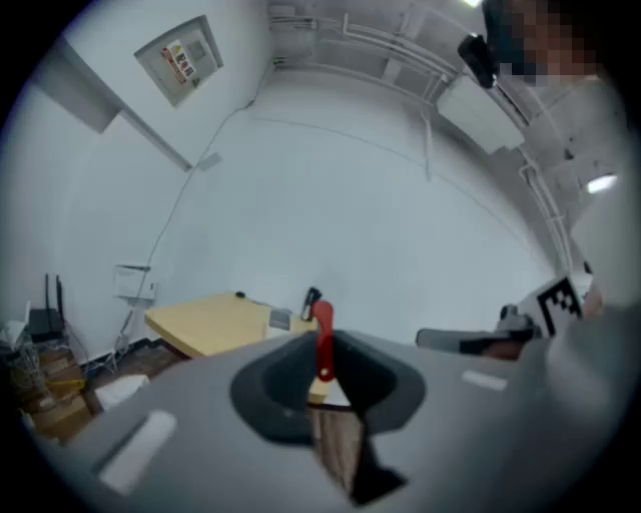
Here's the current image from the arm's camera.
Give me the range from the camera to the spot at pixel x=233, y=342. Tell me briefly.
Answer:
39.5 cm from the camera.
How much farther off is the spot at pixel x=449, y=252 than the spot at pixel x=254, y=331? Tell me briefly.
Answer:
Looks like 48.3 cm.
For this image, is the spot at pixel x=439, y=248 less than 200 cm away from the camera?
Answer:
Yes.
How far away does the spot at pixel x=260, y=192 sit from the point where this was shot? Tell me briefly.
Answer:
Close to 92.5 cm.
